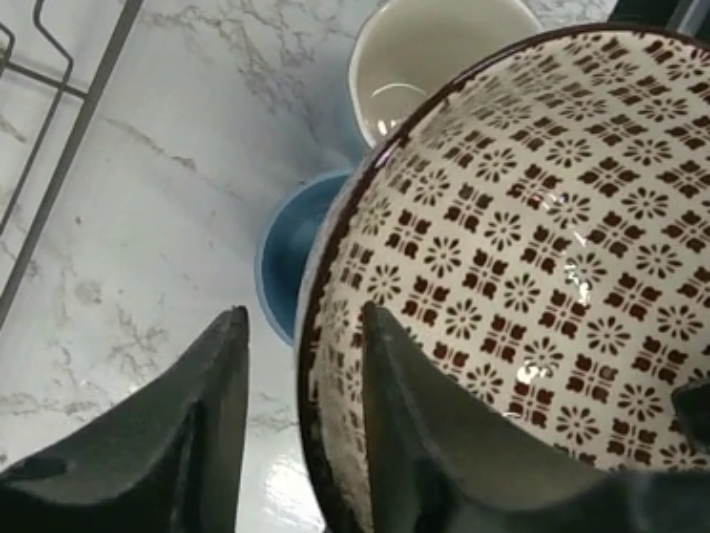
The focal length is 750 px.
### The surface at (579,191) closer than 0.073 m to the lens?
no

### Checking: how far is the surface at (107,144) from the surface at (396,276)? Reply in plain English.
Somewhere around 0.254 m.

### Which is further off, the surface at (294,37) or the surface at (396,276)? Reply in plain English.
The surface at (294,37) is the more distant one.

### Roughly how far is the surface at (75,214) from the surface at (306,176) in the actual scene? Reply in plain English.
Approximately 0.121 m.

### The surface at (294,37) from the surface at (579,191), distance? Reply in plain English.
Around 0.250 m.

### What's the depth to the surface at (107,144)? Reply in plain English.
The camera is 0.376 m from the surface at (107,144).

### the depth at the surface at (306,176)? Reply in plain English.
The surface at (306,176) sits about 0.391 m away.

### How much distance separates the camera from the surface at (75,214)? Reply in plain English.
I'd estimate 0.375 m.

